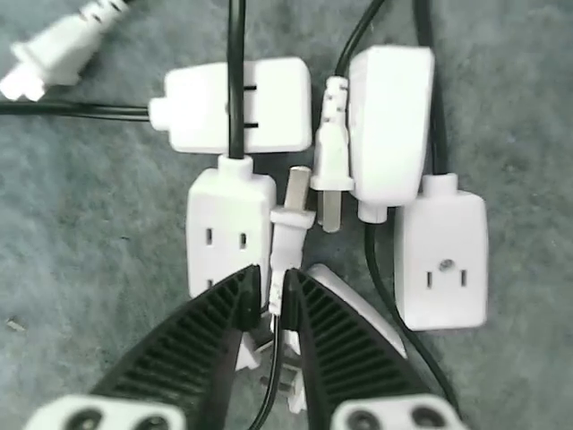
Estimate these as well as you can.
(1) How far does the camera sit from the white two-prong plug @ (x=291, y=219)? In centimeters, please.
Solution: 14.4cm
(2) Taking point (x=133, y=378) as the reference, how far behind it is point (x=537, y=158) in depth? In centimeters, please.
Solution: 6.5cm
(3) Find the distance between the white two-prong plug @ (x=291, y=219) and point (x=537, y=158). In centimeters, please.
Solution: 9.4cm
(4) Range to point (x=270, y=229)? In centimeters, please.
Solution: 14.7cm
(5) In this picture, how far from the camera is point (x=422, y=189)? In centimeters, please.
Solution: 14.7cm
